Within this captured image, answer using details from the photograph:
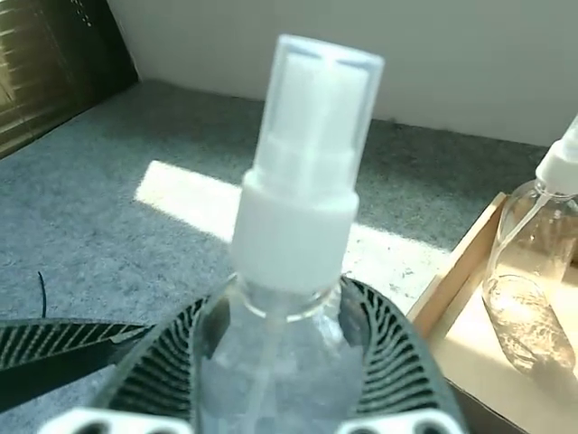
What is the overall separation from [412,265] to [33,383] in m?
0.25

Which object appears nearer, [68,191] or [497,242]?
[497,242]

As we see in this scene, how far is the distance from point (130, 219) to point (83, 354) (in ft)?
0.95

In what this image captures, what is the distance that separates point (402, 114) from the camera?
1.508ft

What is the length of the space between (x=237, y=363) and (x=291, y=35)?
1.470 ft

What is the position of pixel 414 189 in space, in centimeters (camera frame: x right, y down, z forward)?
(10.7, -2.6, 37.8)

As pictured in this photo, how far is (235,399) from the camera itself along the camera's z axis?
102 millimetres

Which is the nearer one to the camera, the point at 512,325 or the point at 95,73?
the point at 512,325

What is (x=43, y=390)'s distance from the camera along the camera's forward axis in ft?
0.47

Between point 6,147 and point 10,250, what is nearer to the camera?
point 10,250

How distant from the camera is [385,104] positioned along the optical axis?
46.4 centimetres

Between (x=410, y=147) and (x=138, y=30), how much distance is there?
18.21 inches

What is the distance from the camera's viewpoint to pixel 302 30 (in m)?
0.46

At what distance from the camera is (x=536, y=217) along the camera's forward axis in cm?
22.1

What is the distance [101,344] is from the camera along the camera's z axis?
0.15 meters

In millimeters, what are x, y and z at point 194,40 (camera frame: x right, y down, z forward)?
(-145, -247, 570)

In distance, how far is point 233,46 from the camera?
53.8 cm

